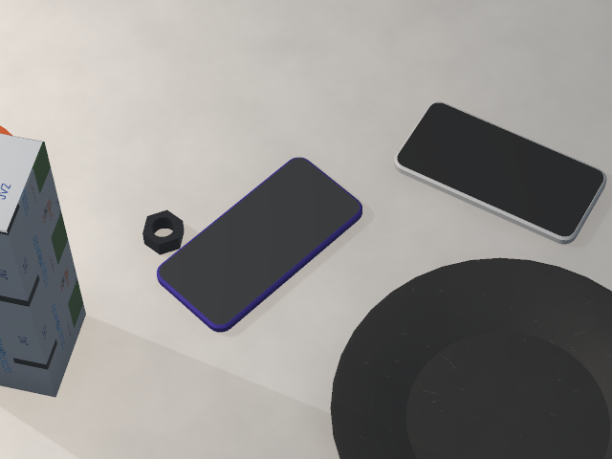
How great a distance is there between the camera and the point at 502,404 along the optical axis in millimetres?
1095

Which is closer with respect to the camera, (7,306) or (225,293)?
(7,306)

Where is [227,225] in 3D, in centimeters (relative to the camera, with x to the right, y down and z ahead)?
(-5.5, -0.3, 117.2)

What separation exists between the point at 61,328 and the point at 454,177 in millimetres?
303

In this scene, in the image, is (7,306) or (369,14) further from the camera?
(369,14)

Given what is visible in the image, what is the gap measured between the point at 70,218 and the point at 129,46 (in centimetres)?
16.2

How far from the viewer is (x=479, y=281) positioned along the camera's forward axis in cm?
113.4

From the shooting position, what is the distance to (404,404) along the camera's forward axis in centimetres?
109.5

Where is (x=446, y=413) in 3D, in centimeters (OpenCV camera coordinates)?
(9.2, 12.0, 109.2)

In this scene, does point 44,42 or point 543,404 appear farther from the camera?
point 44,42

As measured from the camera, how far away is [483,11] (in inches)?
50.75

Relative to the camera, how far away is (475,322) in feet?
3.696

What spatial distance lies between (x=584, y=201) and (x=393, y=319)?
0.171m

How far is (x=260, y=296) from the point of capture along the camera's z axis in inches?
44.86

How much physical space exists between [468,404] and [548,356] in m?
0.066

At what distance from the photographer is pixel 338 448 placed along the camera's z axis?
1062mm

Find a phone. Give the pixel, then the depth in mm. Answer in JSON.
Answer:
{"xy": [501, 172], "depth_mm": 1194}

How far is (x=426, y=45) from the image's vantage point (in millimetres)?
1271
